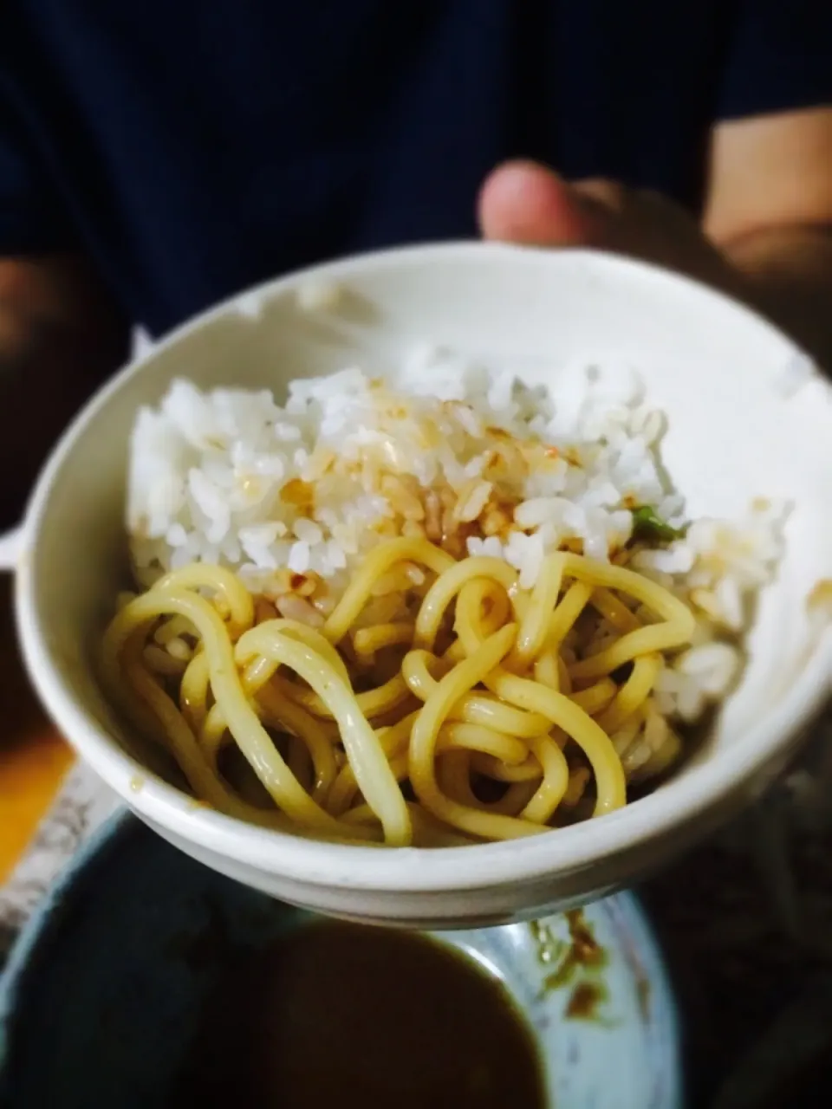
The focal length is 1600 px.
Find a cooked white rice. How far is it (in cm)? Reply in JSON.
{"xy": [438, 491], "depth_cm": 23.7}
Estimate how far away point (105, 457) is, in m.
0.251
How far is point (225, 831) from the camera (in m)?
0.197
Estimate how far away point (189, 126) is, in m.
0.349
